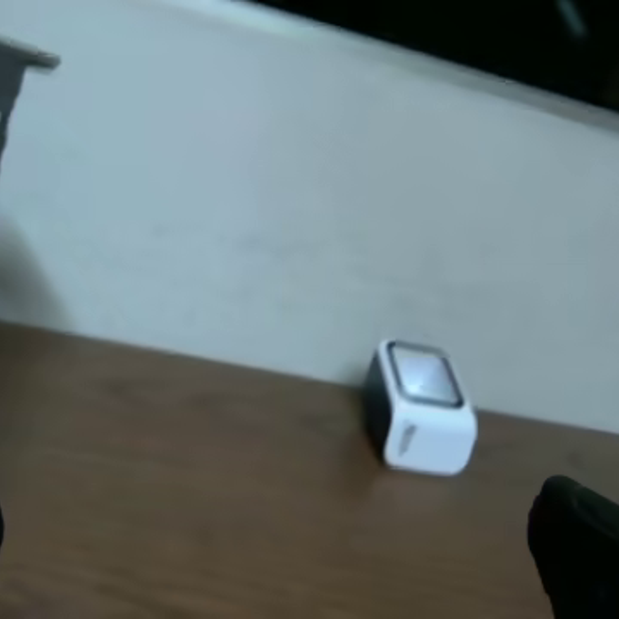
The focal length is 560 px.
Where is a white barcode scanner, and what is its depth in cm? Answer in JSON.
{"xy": [420, 415], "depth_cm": 51.5}
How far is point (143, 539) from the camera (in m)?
0.370
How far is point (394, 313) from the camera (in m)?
0.646
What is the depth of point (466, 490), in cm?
52.4
